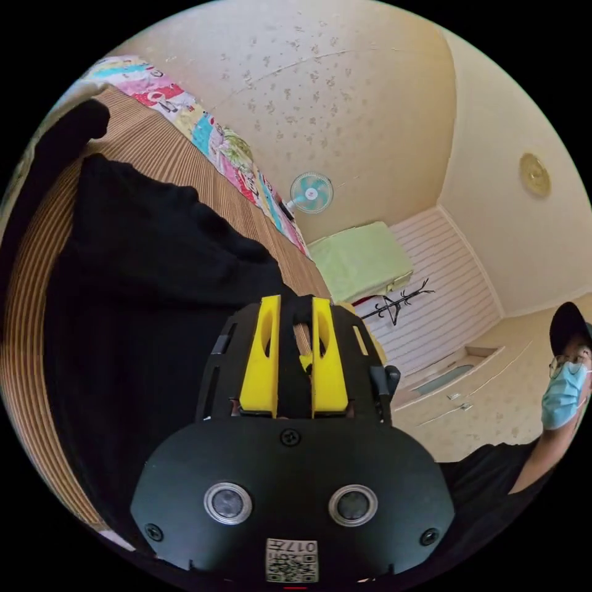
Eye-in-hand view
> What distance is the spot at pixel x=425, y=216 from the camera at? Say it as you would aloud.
Two hundred twenty-four centimetres
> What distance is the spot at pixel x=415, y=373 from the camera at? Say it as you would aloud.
Two hundred fourteen centimetres
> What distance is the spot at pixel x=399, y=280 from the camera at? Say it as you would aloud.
Two hundred seventeen centimetres
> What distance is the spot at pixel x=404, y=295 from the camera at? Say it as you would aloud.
Two hundred twenty-six centimetres
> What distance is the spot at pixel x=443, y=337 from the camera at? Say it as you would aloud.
Two hundred three centimetres
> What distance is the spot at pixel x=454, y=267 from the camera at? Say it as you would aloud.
Two hundred three centimetres
